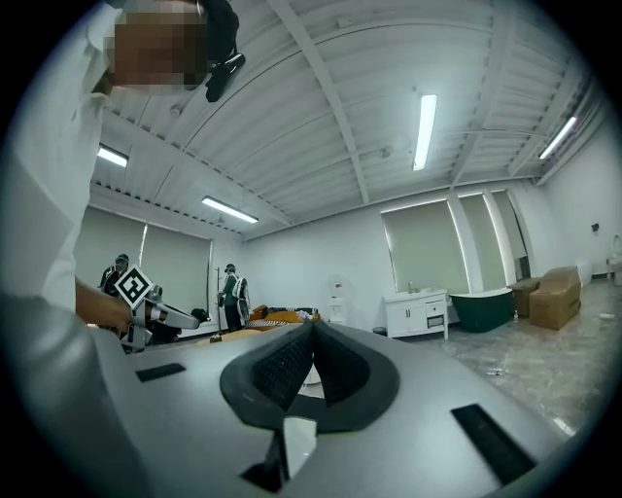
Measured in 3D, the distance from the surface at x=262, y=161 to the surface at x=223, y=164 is sixty-three centimetres.
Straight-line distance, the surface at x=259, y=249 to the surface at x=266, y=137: three hundred twenty-one centimetres.
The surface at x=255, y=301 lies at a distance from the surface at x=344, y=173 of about three hundred ninety-four centimetres.
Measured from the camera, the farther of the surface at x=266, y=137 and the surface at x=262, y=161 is the surface at x=262, y=161.
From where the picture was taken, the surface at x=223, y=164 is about one hundred eighty-three centimetres away.
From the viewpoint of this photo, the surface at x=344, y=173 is two hundred thirty-five centimetres away.
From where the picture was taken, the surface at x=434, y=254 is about two hundred forty-seven centimetres away.
